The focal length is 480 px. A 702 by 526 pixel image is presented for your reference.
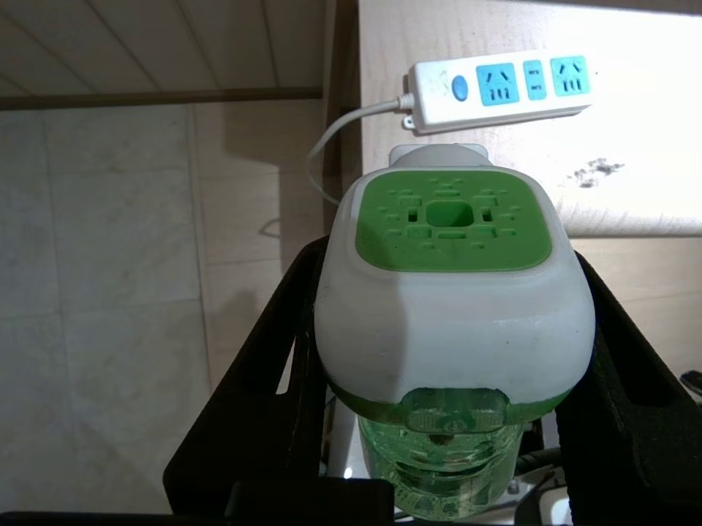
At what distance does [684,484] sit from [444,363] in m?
0.039

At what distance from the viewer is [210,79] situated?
99.5 centimetres

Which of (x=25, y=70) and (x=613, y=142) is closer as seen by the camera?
(x=613, y=142)

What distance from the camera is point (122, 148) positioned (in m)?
1.120

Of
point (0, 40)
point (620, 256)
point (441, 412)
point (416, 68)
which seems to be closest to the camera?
point (441, 412)

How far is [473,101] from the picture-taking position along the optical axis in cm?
38.2

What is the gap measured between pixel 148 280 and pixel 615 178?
1.012 meters

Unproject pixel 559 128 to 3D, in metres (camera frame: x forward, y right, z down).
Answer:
(0.420, 0.190, -0.123)

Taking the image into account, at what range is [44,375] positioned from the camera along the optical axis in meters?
1.133

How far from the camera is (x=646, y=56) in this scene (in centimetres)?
43.2

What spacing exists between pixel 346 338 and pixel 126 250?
1.161 meters

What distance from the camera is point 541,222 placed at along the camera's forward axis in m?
0.089

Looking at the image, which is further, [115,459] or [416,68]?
[115,459]

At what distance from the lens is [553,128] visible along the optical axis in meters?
0.419

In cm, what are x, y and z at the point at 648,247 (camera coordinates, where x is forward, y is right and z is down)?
(124.7, 82.6, -4.4)

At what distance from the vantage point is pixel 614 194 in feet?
1.390

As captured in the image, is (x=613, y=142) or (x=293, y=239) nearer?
(x=613, y=142)

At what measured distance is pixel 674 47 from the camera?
1.428 ft

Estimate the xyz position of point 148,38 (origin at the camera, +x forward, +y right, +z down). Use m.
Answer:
(0.810, -0.328, -0.367)

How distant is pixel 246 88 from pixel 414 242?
3.463 feet

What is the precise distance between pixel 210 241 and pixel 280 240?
15.8 cm

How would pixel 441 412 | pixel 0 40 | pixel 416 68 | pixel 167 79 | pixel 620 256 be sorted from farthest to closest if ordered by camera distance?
pixel 620 256, pixel 167 79, pixel 0 40, pixel 416 68, pixel 441 412

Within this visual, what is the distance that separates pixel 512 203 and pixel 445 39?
14.65 inches
